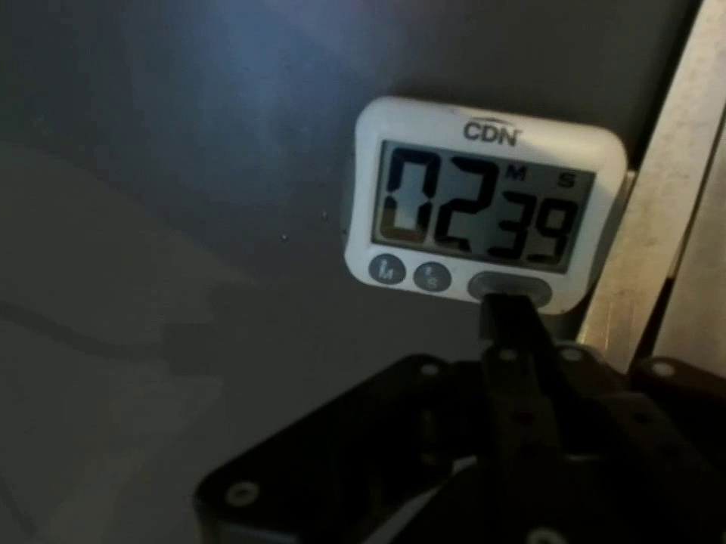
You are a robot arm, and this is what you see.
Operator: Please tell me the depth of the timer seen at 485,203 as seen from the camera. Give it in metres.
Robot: 0.166 metres.
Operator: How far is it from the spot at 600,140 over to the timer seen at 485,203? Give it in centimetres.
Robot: 3.7 centimetres.
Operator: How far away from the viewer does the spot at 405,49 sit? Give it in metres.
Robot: 0.174 metres.
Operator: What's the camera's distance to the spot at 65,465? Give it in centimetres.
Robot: 29.5 centimetres.
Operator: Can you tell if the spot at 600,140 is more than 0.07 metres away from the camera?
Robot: Yes.
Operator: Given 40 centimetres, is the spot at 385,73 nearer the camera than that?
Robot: Yes.
